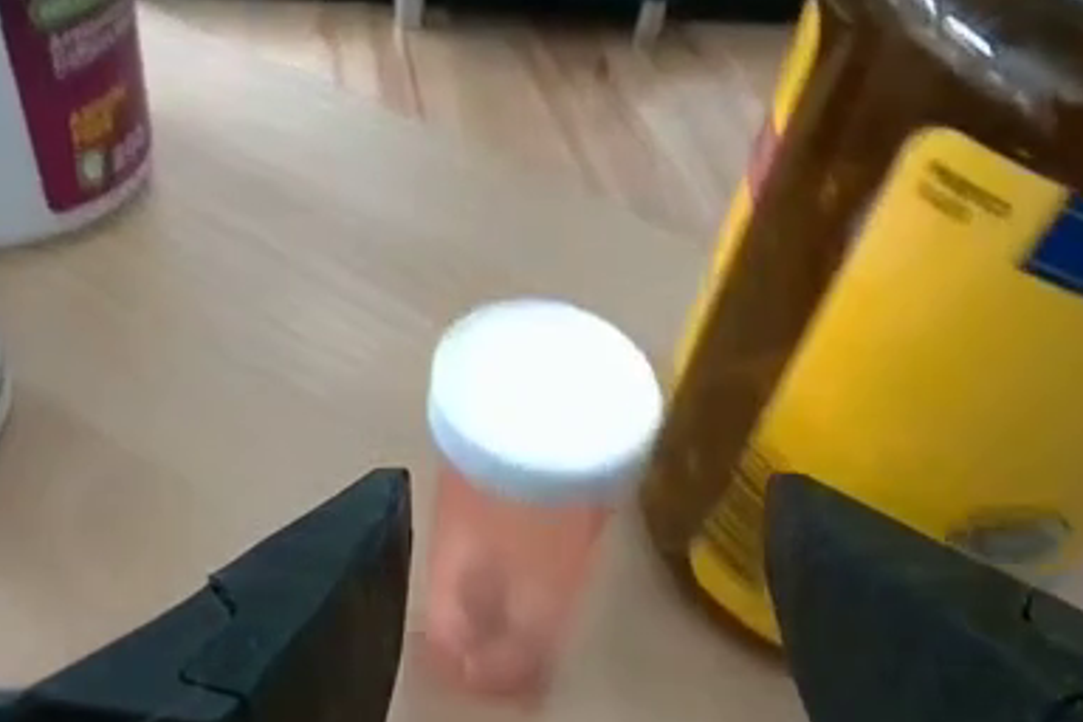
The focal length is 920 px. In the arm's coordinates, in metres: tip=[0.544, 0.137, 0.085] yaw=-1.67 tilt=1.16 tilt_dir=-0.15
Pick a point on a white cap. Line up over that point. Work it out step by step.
White cap: pixel (545, 390)
Where the gripper would land: (606, 515)
Gap right in the picture ≈ -0.008 m
Gap up in the picture ≈ 0.011 m
Picture right, in the arm's axes = (cos(yaw), sin(yaw)) = (cos(-1.67), sin(-1.67)) = (-0.099, -0.995)
Picture up, in the arm's axes = (-sin(yaw), cos(yaw)) = (0.995, -0.099)
Move = gap right × picture right + gap up × picture up = -0.008 × (-0.099, -0.995) + 0.011 × (0.995, -0.099) = (0.012, 0.007) m
Target = tip + move = (0.544, 0.137) + (0.012, 0.007) = (0.556, 0.144) m
Distance to move = √(0.012² + 0.007²) = 0.014 m
Lined up already (within 0.02 m)? 0.014 < 0.02, so yes
